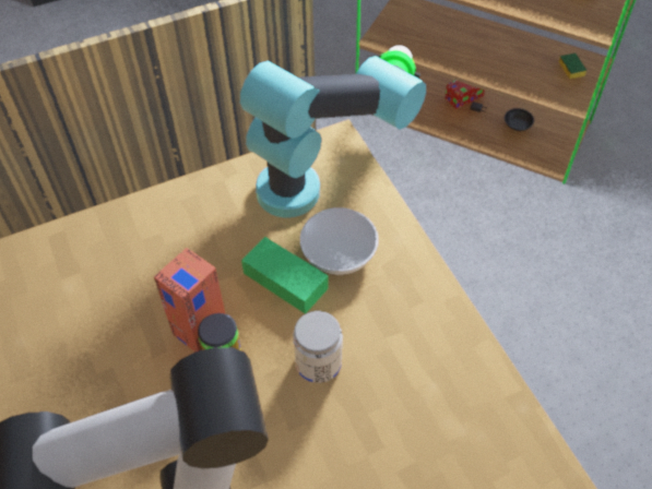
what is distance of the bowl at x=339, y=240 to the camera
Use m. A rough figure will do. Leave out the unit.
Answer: 1.6
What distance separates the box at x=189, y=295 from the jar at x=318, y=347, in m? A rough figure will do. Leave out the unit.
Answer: 0.2
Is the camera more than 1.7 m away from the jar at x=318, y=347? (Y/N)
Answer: N
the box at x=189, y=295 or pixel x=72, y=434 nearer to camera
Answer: pixel x=72, y=434
